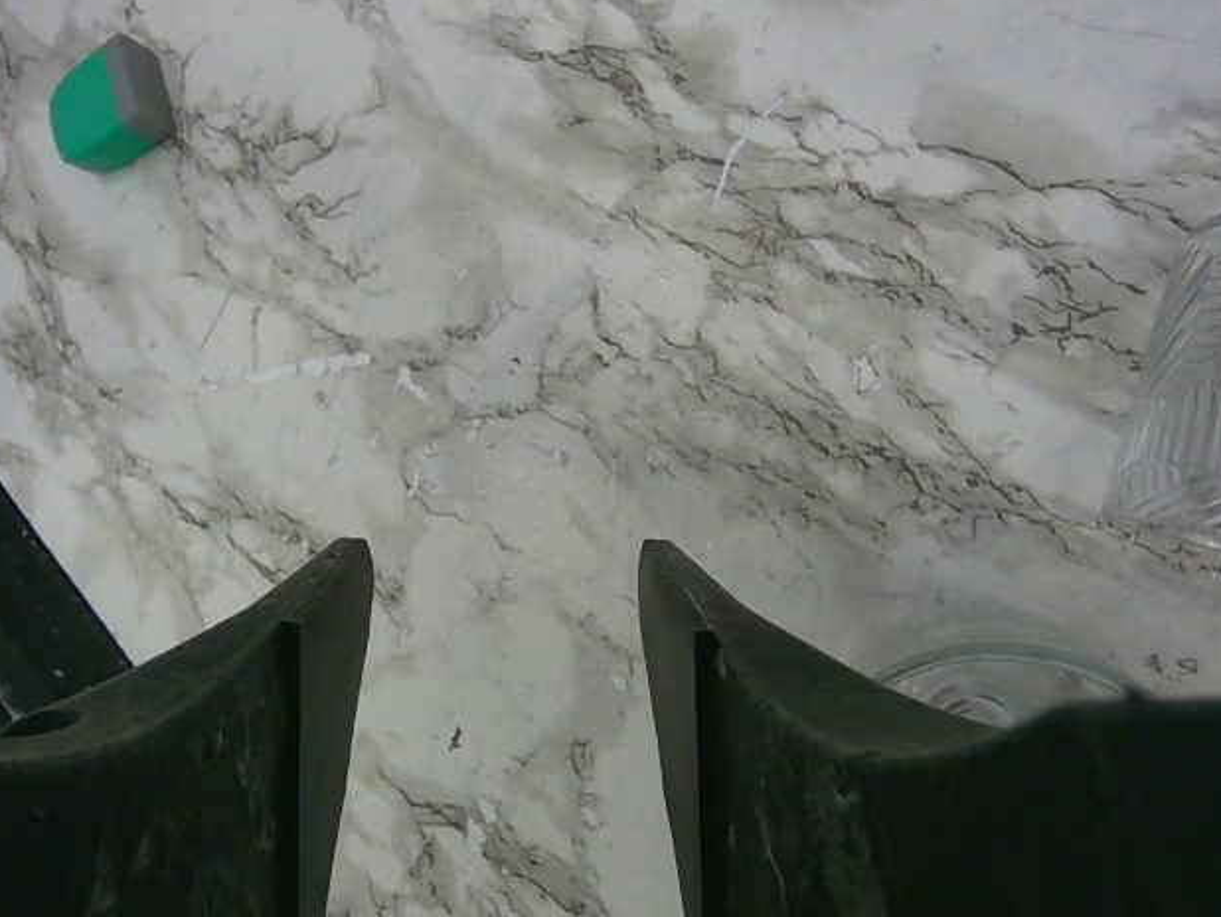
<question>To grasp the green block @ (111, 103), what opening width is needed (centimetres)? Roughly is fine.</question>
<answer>6 cm</answer>
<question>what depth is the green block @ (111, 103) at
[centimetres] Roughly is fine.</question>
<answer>36 cm</answer>
